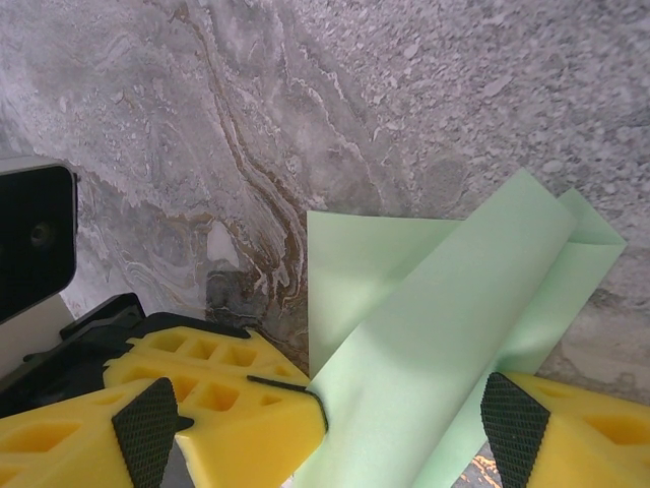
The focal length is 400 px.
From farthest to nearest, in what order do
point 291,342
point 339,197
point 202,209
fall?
point 202,209, point 291,342, point 339,197

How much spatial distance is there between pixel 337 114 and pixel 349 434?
0.297 ft

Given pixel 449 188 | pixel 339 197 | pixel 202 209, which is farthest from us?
pixel 202 209

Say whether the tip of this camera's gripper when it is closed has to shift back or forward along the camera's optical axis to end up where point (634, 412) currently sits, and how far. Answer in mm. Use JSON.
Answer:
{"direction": "back", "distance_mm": 24}

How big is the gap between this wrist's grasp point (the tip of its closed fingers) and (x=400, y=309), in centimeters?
2.6

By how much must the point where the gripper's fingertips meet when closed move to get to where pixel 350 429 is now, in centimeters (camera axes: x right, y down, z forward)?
(0.6, 1.7, 1.8)

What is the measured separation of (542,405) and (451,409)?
0.086 ft

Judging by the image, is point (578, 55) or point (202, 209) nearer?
point (578, 55)

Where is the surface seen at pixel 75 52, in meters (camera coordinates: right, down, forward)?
(-0.144, -0.110, 0.225)

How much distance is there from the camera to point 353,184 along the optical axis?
11.2 centimetres

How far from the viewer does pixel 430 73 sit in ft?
0.302

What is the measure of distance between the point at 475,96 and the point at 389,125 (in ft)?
0.074

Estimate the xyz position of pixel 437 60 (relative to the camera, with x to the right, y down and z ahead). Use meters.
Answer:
(0.025, -0.042, 0.091)

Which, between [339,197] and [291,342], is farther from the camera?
[291,342]

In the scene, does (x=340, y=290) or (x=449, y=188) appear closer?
(x=449, y=188)

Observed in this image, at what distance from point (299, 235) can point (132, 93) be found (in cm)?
12.4

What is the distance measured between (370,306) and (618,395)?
0.191 ft

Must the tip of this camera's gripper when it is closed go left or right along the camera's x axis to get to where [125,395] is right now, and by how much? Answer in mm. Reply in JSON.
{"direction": "left", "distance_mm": 42}

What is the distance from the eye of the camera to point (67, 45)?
0.758ft

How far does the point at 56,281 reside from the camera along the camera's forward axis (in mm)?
127

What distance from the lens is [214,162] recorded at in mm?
153

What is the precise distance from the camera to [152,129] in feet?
0.595

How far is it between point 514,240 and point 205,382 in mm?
91

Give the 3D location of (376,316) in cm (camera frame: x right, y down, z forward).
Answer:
(1.2, 1.8, 9.9)

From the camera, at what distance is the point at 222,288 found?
0.164m

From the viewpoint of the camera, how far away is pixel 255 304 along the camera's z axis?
0.498 feet

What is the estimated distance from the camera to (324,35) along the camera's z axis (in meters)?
0.110
